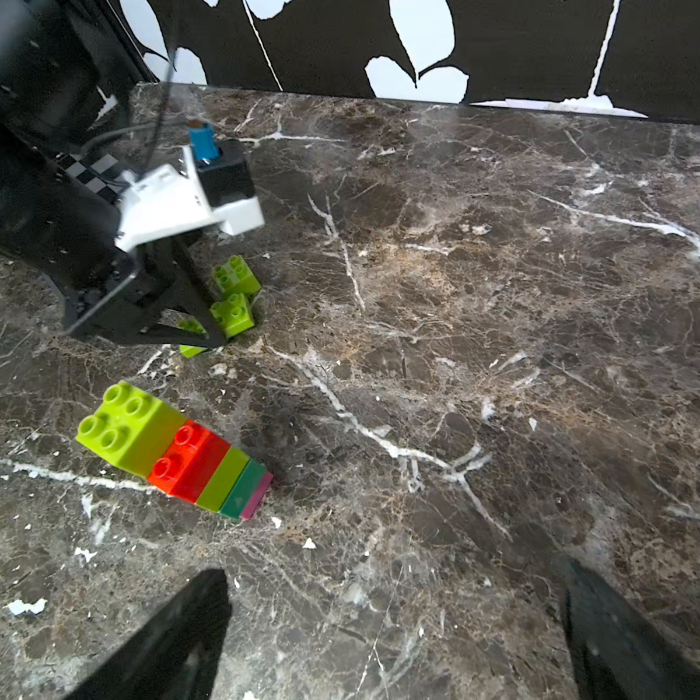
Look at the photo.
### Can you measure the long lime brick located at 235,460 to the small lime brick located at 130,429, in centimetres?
5.6

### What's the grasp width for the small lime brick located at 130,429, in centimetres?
3.5

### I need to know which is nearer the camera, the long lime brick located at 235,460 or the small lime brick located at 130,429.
small lime brick

